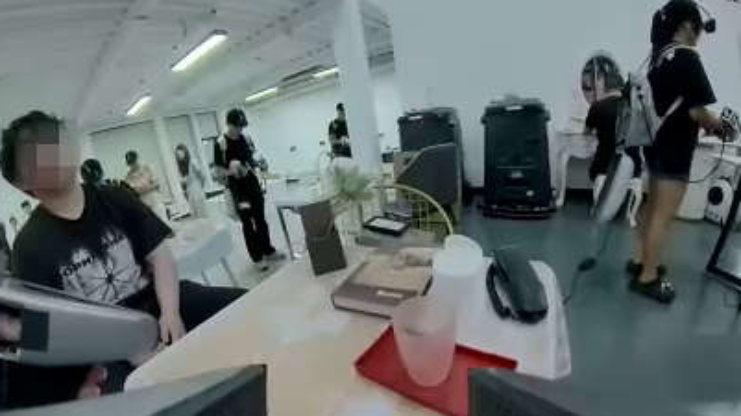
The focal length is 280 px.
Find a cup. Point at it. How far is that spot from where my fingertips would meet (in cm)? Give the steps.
Where the fingertips would meet: at (348, 357), depth ≈ 10.7 cm
Cup: at (424, 339), depth ≈ 29.7 cm
Forward = object depth - fingertip depth = 29.7 - 10.7 = 19.0 cm
Right of the fingertips ≈ 7.2 cm
Down from the fingertips ≈ 7.3 cm
Total distance = √(forward² + right² + down²) = √(19.0² + 7.2² + 7.3²) = 21.6 cm
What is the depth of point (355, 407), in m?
0.313
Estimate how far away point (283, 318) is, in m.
0.515
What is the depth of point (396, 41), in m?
2.943
